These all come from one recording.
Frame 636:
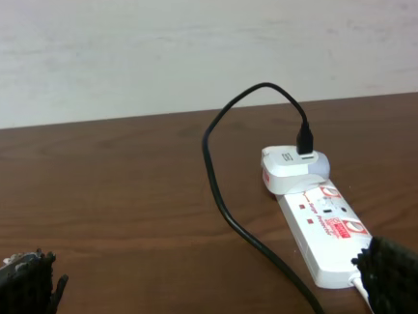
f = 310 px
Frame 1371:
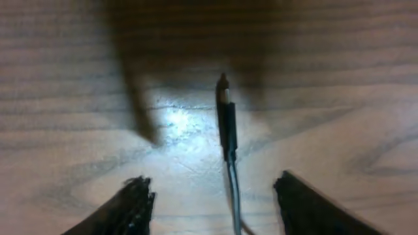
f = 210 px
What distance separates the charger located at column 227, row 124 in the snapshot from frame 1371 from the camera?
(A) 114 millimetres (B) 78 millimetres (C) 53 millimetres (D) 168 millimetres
A
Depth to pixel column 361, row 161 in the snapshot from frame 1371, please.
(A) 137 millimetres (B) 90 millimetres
A
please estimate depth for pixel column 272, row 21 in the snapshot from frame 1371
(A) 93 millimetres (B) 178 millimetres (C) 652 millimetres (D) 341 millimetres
A
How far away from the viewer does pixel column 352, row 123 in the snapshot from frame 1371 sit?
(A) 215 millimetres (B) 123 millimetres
B
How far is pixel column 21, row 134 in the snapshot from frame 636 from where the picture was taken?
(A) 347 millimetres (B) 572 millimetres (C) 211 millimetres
B
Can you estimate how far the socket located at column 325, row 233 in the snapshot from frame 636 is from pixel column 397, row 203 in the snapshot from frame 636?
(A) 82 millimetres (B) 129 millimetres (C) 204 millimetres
B
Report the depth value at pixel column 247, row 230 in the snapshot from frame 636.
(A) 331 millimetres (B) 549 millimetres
A
